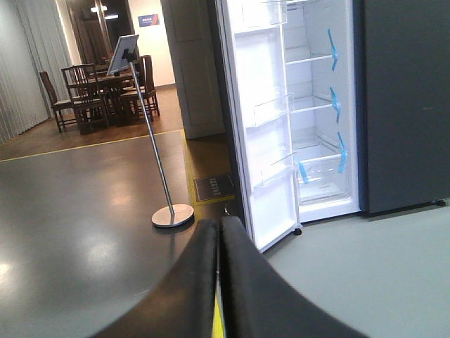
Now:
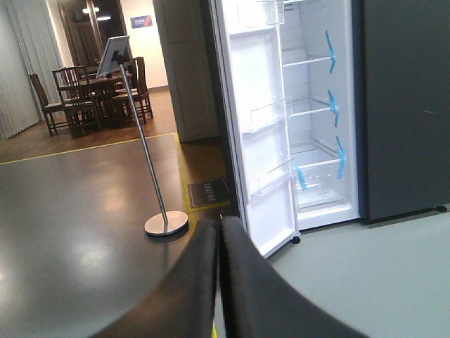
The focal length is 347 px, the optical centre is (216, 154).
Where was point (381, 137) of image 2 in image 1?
[381, 133]
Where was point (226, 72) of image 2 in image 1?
[230, 69]
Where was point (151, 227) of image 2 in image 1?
[158, 219]
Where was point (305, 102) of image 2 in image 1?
[308, 99]
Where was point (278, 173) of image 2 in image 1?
[281, 166]
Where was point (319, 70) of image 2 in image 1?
[322, 68]
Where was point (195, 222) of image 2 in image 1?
[200, 216]
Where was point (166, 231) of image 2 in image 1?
[172, 223]
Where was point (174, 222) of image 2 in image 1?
[180, 215]
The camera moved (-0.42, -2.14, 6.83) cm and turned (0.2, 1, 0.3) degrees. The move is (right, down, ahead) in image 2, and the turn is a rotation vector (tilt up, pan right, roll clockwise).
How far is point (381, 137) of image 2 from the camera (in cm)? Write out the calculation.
Same point in image 1: (381, 133)
Lens distortion: small
Corrected for the turn = (381, 133) rotated by (-0.2, -1, -0.3) degrees = (373, 134)
Parallax in x = 373 - 381 = -8 px, too small to triangulate
Depth by eye: about 166.3 cm
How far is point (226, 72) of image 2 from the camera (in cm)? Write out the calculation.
Same point in image 1: (230, 69)
Lens distortion: small
Corrected for the turn = (230, 69) rotated by (-0.2, -1, -0.3) degrees = (223, 70)
Parallax in x = 223 - 226 = -3 px, too small to triangulate
Depth by eye: about 127.7 cm
